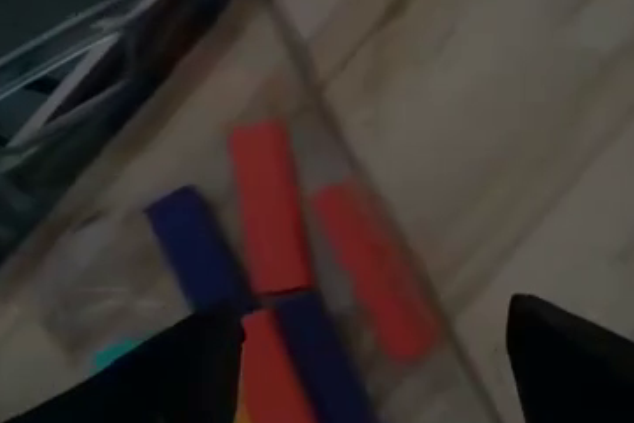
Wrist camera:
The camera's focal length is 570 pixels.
Question: sideways move needed to align with the red bar at (276, 246) (millimetres)?
Answer: 34 to the left

Question: Estimate the straight-line distance from the gripper tips to the larger blue block at (334, 388). Measure in millimetres. Just the number.
Answer: 130

Question: What translation, sideways and vertical only, points the jaws at the red block at (280, 411) (millimetres)?
Answer: 30 to the left, 86 down

Question: How far does the hand have to reach forward to get level with the red block at (280, 411) (millimetres)? Just the number.
Answer: 84

